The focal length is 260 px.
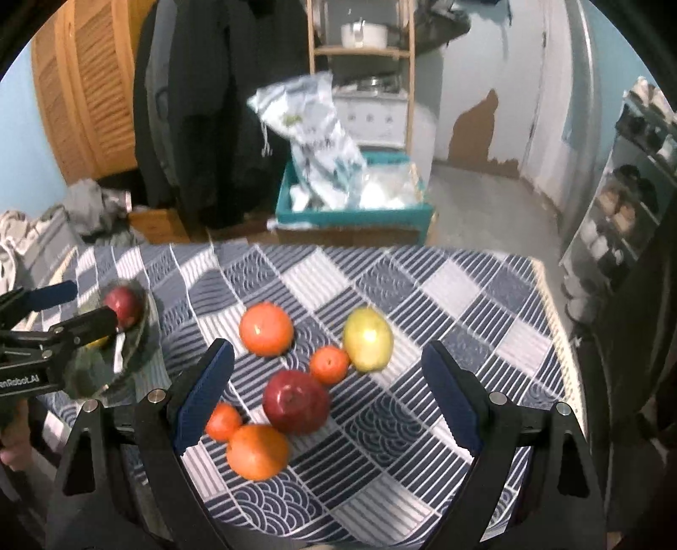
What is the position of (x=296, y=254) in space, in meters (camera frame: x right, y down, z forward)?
(-0.048, -0.030, 0.408)

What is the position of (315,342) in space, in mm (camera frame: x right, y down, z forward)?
(-15, 90, 335)

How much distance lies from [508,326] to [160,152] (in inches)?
34.58

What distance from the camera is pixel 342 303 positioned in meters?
0.37

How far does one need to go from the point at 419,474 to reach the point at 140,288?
46.7cm

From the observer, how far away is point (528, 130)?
1.12m

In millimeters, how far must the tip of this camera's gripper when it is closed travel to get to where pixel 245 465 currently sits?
167

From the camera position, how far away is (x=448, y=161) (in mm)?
1458

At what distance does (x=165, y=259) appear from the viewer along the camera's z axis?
17.13 inches

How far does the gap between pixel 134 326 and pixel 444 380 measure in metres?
0.46

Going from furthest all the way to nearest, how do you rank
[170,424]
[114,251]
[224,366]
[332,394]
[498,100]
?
1. [498,100]
2. [114,251]
3. [332,394]
4. [224,366]
5. [170,424]

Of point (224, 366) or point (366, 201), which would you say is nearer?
point (224, 366)

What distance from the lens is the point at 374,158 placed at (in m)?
0.70

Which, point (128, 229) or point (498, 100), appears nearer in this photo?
point (128, 229)

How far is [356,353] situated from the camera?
0.911 ft

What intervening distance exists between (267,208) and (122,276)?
0.51 meters

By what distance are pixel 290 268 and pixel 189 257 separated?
194 millimetres

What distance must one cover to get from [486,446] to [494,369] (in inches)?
11.79

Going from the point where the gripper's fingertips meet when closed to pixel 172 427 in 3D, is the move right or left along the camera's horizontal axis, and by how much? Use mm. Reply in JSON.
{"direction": "left", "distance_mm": 47}

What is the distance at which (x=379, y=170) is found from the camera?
0.54 metres

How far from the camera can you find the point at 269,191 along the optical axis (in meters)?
0.72

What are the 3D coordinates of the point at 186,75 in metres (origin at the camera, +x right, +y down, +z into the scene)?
(-0.332, -0.469, 0.414)

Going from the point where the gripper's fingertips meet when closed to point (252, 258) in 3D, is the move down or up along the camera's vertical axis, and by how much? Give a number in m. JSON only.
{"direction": "up", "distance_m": 0.061}

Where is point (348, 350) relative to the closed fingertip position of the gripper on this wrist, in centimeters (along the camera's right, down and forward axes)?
(2.3, 5.0, 15.6)

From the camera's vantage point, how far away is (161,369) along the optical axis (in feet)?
0.90

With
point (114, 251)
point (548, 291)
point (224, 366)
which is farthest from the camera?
point (114, 251)

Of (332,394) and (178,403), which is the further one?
(332,394)
